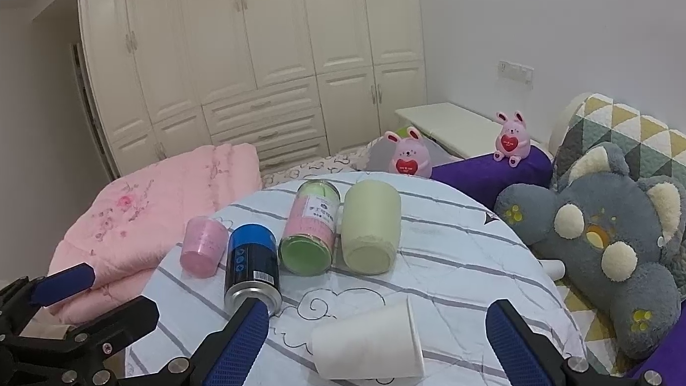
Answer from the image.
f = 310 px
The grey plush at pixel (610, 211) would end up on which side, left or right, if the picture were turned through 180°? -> Left.
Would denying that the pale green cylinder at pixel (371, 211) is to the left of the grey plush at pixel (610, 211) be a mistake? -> Yes.
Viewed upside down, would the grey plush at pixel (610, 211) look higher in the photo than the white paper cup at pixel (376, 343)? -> No.
